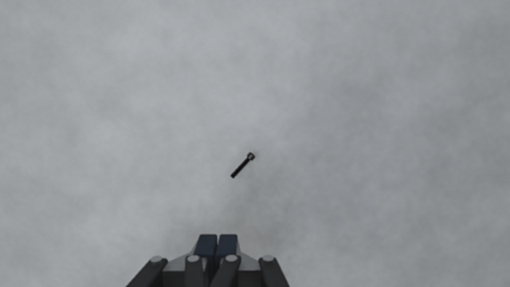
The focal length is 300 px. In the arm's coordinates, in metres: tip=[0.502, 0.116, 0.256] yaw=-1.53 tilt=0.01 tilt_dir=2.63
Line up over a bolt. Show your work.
Bolt: at (243, 164)
Spot straight below the gripper: (236, 157)
Error right in the image ≈ 0.008 m
Error up in the image ≈ -0.005 m
Image right, in the arm's axes = (cos(yaw), sin(yaw)) = (cos(-1.53), sin(-1.53)) = (0.041, -0.999)
Image up, in the arm's axes = (-sin(yaw), cos(yaw)) = (0.999, 0.041)
Move = error right * image right + error up * image up = 0.008 * (0.041, -0.999) + (-0.005) * (0.999, 0.041) = (-0.005, -0.008) m
Goal = tip + move = (0.502, 0.116) + (-0.005, -0.008) = (0.497, 0.108) m
Length of the move = sqrt((-0.005)^2 + (-0.008)^2) = 0.009 m
Lined up already (within 0.02 m)? 0.009 < 0.02, so yes
